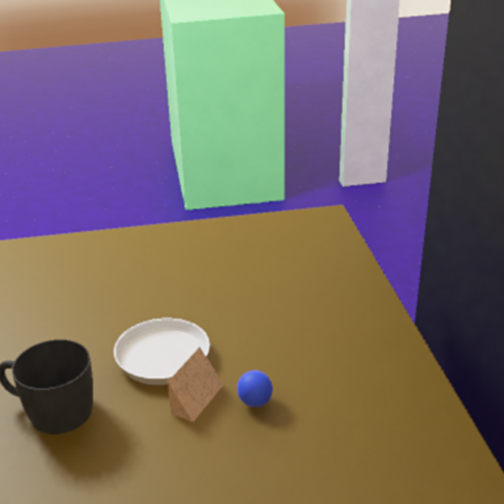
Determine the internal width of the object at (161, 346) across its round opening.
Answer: About 4.8 in
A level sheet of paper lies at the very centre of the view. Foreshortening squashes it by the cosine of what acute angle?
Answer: About 59 deg
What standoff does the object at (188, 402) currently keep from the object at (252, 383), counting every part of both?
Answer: About 1.3 in
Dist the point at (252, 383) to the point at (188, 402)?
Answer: About 3.2 in
